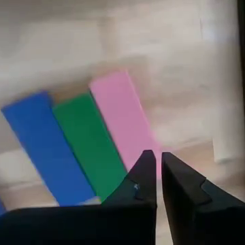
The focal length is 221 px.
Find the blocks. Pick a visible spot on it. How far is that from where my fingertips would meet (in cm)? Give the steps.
Where the fingertips would meet: pixel (164, 159), depth ~ 10.9 cm
Blocks: pixel (92, 147), depth ~ 14.1 cm
Forward = object depth - fingertip depth = 14.1 - 10.9 = 3.2 cm
Right of the fingertips ~ -4.3 cm
Down from the fingertips ~ -0.2 cm
Distance = sqrt(forward**2 + right**2 + down**2) = sqrt(3.2**2 + (-4.3)**2 + (-0.2)**2) = 5.4 cm
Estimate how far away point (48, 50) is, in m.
0.132
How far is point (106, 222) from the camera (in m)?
0.036
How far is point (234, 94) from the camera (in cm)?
15.9
